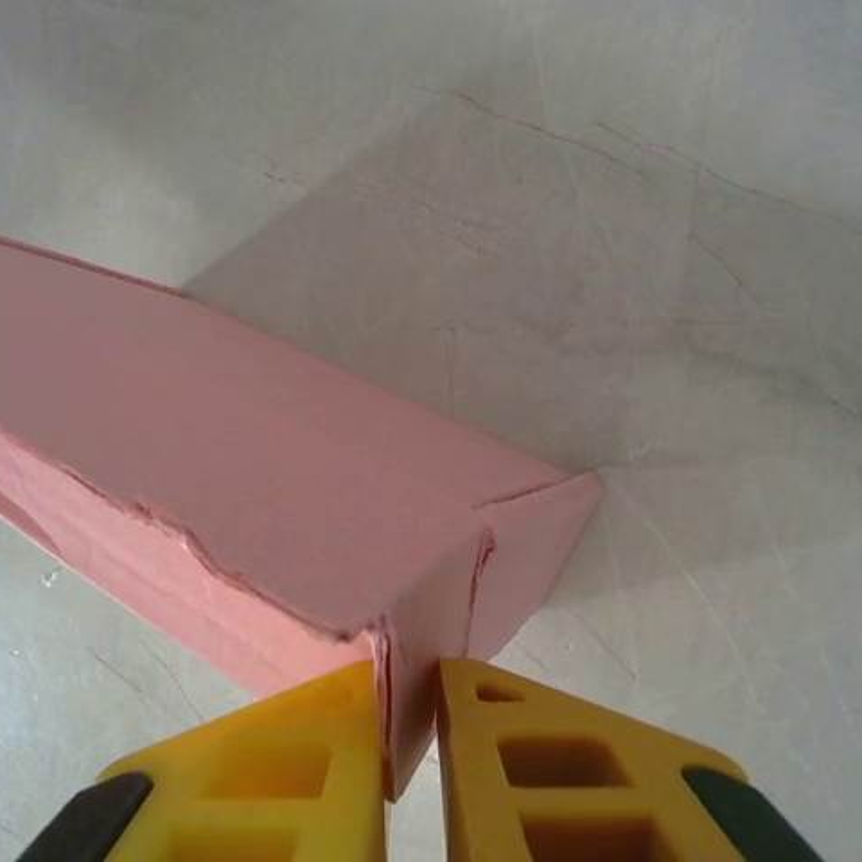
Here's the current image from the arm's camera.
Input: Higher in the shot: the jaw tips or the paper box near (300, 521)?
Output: The paper box near (300, 521).
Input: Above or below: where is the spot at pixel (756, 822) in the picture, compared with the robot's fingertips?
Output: Below.
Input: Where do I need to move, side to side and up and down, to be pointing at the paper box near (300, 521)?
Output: Left: 1.4 centimeters, up: 2.5 centimeters.
